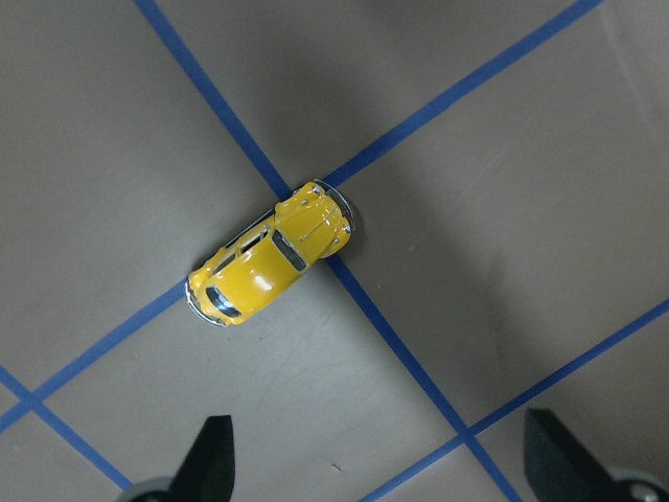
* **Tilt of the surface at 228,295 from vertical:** 67 degrees
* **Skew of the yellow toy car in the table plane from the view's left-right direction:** 34 degrees
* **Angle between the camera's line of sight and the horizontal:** 74 degrees
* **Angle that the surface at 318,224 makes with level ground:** 22 degrees
